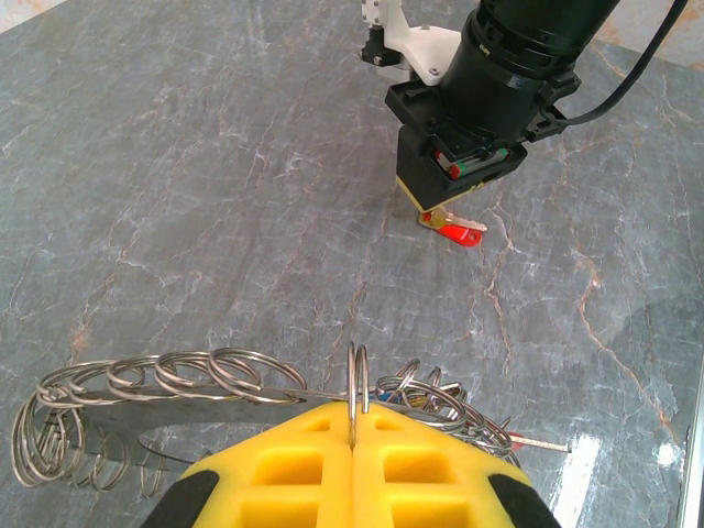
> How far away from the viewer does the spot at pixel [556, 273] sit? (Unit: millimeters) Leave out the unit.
319
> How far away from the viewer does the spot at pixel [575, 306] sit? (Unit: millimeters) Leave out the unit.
304
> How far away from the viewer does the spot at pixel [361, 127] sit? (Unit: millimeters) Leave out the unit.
397
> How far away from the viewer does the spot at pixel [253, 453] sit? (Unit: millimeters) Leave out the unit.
70
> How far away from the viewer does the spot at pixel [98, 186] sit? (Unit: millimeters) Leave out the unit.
348
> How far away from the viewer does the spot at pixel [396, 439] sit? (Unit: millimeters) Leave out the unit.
74
